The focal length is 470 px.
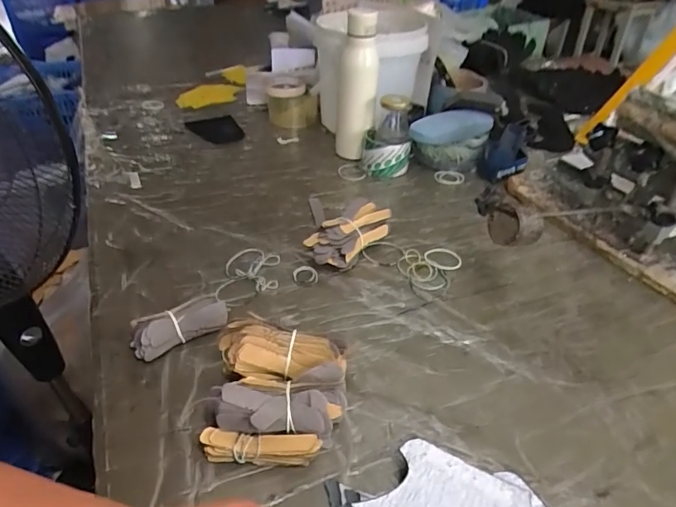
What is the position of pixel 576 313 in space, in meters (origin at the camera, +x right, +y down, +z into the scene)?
(0.278, 0.070, 0.573)

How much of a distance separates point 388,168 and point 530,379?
438 millimetres

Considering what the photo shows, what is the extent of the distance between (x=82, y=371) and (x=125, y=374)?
0.44 metres

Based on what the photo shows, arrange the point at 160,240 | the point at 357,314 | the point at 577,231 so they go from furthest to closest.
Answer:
the point at 577,231 → the point at 160,240 → the point at 357,314

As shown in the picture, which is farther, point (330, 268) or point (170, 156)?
point (170, 156)

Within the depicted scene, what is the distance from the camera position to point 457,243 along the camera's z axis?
67.7 cm

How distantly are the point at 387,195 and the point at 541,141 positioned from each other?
1.202ft

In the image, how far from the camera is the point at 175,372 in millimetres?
467

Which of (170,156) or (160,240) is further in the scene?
(170,156)

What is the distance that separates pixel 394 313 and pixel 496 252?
0.667ft

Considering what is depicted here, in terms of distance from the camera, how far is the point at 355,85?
854 mm

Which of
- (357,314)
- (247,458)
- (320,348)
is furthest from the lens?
(357,314)

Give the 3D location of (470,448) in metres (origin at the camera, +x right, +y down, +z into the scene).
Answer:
(0.116, 0.172, 0.425)

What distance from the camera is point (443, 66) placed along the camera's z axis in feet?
2.94

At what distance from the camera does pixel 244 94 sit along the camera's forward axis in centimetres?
107.5

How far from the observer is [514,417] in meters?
0.45

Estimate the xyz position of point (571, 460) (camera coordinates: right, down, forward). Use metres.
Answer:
(0.201, 0.179, 0.423)

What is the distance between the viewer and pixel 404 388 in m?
0.47

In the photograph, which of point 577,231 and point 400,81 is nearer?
point 577,231

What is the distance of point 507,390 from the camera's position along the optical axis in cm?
47.9

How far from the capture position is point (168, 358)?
0.48m

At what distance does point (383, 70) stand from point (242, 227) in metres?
0.41

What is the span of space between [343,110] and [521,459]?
2.325 ft
